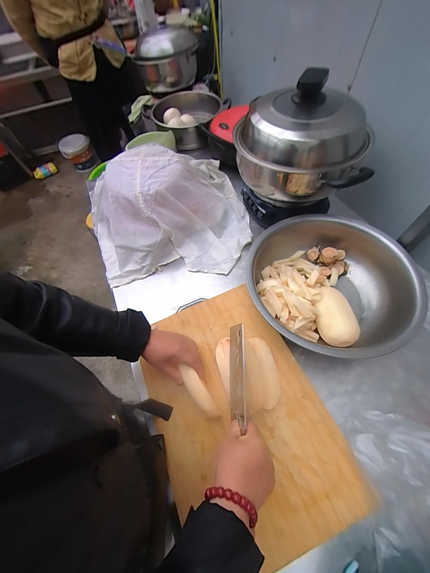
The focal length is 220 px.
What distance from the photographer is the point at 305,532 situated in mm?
356

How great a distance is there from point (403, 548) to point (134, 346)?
0.51 m

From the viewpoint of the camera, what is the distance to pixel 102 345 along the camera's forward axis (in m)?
0.38

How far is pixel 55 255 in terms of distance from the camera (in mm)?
1800

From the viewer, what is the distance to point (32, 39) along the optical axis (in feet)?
4.48

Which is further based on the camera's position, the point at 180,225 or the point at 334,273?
the point at 180,225

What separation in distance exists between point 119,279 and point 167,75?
1198mm

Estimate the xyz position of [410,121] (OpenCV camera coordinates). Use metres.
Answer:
(0.526, -0.446, 0.599)

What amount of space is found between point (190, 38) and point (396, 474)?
1.75 metres

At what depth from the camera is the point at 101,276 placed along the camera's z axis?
5.461 feet

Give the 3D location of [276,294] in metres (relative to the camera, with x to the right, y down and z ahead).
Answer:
(0.144, 0.019, 0.522)

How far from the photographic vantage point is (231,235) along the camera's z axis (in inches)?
27.92

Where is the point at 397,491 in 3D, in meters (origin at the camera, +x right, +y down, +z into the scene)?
(0.281, 0.317, 0.344)

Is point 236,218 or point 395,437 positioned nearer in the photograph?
point 395,437

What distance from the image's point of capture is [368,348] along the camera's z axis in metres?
0.41

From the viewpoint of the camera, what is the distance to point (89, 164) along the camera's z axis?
7.711 feet

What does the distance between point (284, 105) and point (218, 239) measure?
14.73 inches

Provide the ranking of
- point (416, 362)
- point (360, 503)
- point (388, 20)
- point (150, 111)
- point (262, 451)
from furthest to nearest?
point (150, 111) → point (388, 20) → point (416, 362) → point (360, 503) → point (262, 451)

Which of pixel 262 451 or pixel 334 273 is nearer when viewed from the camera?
pixel 262 451

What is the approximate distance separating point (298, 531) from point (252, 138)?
81.8 centimetres

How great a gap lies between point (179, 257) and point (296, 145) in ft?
1.41

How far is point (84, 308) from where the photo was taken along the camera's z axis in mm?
382

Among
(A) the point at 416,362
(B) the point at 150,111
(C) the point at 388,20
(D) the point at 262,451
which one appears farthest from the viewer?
(B) the point at 150,111
